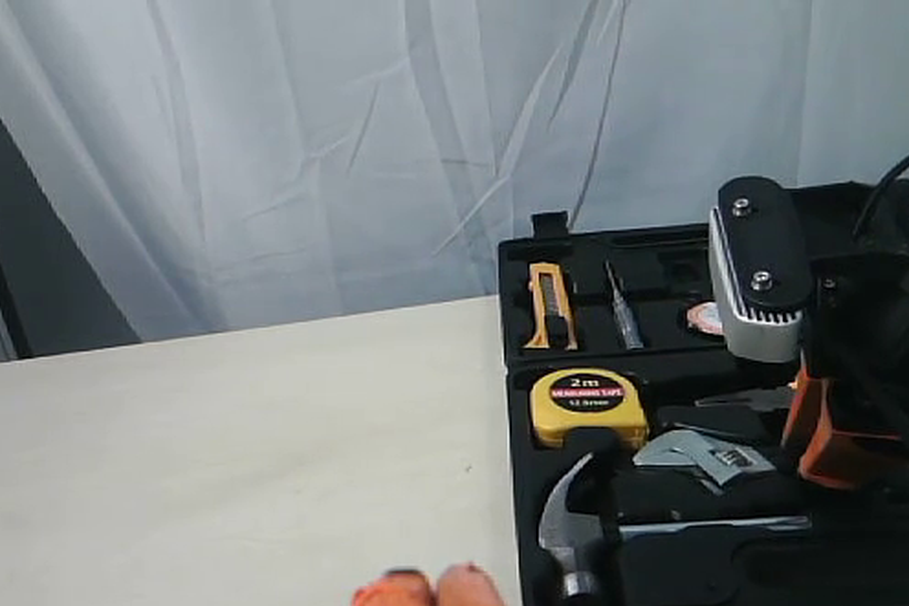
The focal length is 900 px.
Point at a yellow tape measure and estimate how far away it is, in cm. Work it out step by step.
Location: (569, 398)
Edge pixels: (532, 407), (642, 409)
Size in pixels = √((642 − 532)² + (409 − 407)²) = 110 px
Physical size ≈ 5.6 cm
Depth = focal length × physical size / size in pixels = 900 × 5.6 / 110 = 45.8 cm
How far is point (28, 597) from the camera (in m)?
0.455
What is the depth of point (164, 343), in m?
0.706
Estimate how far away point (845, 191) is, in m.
0.690
